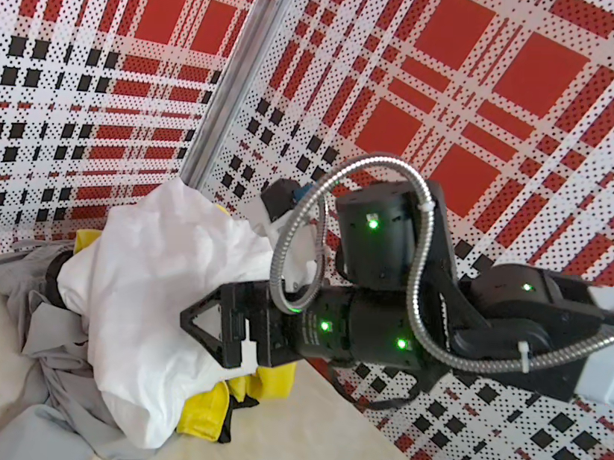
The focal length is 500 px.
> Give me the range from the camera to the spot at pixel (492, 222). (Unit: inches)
29.7
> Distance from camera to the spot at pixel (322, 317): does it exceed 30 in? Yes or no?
no
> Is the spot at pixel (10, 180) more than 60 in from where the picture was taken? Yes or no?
no
